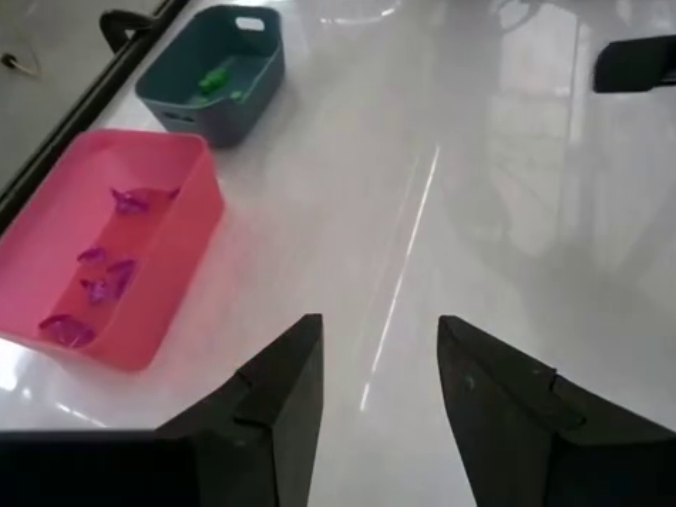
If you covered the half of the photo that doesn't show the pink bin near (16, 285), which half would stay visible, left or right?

left

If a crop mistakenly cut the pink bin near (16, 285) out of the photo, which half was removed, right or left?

left

